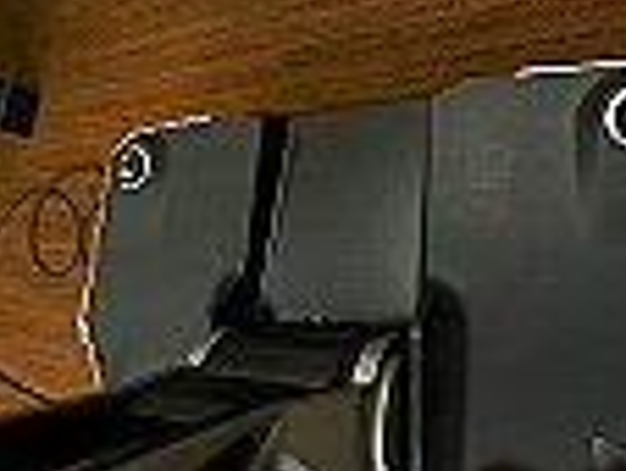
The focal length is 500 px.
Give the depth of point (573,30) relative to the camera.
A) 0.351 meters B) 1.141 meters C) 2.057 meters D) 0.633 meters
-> D
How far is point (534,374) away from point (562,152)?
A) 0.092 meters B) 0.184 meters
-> B
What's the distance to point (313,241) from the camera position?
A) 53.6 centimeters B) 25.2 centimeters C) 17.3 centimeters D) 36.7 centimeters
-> A
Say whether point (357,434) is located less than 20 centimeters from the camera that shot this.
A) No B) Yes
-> A
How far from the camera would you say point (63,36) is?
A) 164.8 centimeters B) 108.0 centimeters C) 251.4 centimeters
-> B
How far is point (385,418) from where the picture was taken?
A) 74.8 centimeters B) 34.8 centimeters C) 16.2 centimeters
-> B
